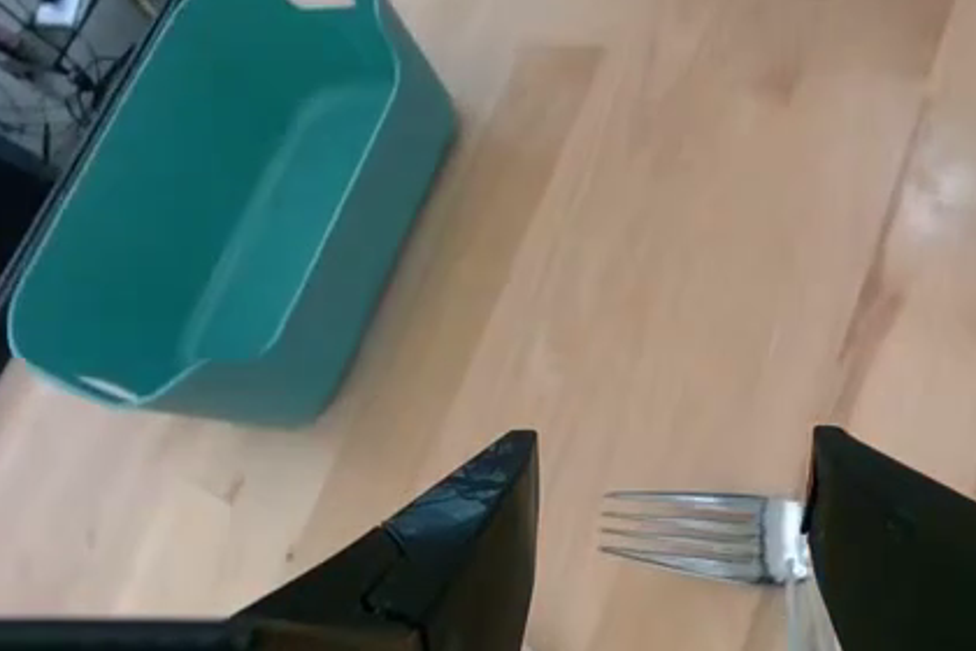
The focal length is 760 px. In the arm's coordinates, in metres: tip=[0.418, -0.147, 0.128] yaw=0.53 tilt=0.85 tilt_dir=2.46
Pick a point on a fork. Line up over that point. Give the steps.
Fork: pixel (709, 535)
Going straight down, the gripper lands at: (795, 576)
Offset right in the picture ~ -0.026 m
Offset up in the picture ~ 0.014 m
Picture right, in the arm's axes = (cos(yaw), sin(yaw)) = (cos(0.53), sin(0.53)) = (0.863, 0.506)
Picture up, in the arm's axes = (-sin(yaw), cos(yaw)) = (-0.506, 0.863)
Move = offset right * picture right + offset up * picture up = -0.026 * (0.863, 0.506) + 0.014 * (-0.506, 0.863) = (-0.030, -0.001) m
Goal = tip + move = (0.418, -0.147) + (-0.030, -0.001) = (0.388, -0.148) m
Distance to move = sqrt((-0.030)**2 + (-0.001)**2) = 0.030 m
Lined up before moving (within 0.02 m)? 0.030 >= 0.02, so no
